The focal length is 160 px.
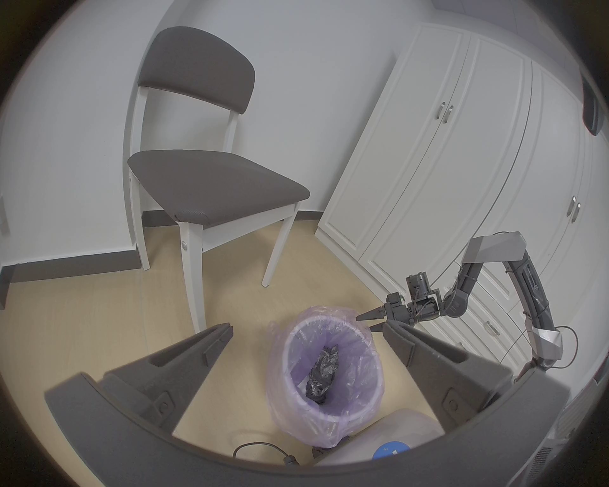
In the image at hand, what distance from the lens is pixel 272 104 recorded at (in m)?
0.65

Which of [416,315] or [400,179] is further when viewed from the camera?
[400,179]

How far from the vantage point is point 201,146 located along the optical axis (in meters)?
0.60

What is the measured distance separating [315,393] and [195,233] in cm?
46.2

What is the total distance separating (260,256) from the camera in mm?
826

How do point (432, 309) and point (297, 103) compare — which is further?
point (297, 103)

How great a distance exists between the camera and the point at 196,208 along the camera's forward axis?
0.18 meters

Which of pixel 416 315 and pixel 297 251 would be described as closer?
pixel 416 315

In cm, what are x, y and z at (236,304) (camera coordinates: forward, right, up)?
(55.5, -24.7, -21.8)

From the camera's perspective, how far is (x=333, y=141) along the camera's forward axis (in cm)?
101.4

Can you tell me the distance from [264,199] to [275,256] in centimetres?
33.8

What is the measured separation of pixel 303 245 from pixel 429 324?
875 millimetres

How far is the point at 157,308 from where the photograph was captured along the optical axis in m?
0.40

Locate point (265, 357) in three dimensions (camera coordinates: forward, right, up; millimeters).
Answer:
(446, -119, -352)

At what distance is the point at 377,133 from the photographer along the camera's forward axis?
0.78 meters

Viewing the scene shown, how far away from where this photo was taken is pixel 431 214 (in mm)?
659

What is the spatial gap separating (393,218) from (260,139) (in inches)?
31.79

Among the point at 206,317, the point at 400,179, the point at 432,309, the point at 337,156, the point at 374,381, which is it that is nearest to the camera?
the point at 374,381

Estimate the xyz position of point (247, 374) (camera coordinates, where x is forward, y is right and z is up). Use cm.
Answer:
(38.0, -16.3, -37.1)

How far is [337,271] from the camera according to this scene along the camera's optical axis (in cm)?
97.6

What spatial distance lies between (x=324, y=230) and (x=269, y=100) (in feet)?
2.79

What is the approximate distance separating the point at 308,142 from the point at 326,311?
0.96m

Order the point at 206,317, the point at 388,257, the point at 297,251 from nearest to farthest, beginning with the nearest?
the point at 206,317
the point at 388,257
the point at 297,251
